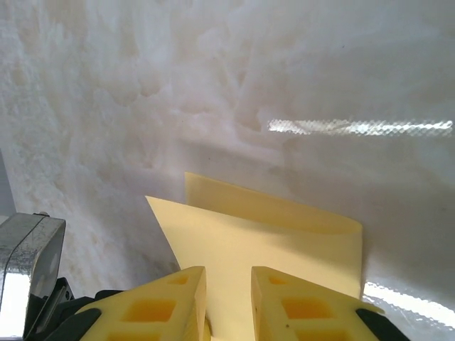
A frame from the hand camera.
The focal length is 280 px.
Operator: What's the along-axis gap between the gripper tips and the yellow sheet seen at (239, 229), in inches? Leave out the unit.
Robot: 1.6
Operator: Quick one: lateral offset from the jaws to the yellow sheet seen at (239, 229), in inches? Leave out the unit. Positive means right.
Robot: +0.2
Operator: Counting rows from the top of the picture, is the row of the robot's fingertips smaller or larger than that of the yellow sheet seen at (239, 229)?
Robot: larger
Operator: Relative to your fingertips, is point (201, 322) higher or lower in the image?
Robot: lower
